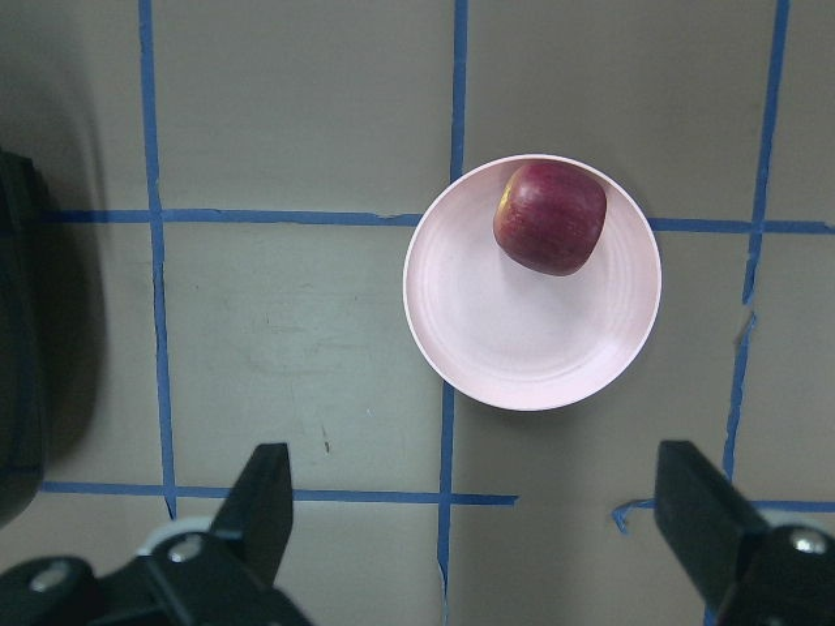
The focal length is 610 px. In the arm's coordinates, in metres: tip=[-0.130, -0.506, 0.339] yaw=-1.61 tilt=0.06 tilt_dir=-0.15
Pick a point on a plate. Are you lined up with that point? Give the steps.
Plate: at (526, 339)
Spot straight below the gripper: (449, 297)
Offset right in the image ~ 0.061 m
Offset up in the image ~ -0.036 m
Image right, in the arm's axes = (cos(yaw), sin(yaw)) = (cos(-1.61), sin(-1.61)) = (-0.039, -0.999)
Image up, in the arm's axes = (-sin(yaw), cos(yaw)) = (0.999, -0.039)
Move = offset right * image right + offset up * image up = 0.061 * (-0.039, -0.999) + (-0.036) * (0.999, -0.039) = (-0.038, -0.060) m
New position = tip + move = (-0.130, -0.506) + (-0.038, -0.060) = (-0.168, -0.566) m
Distance to move = sqrt((-0.038)**2 + (-0.060)**2) = 0.071 m
Lined up (within 0.02 m)? 0.071 >= 0.02, so no
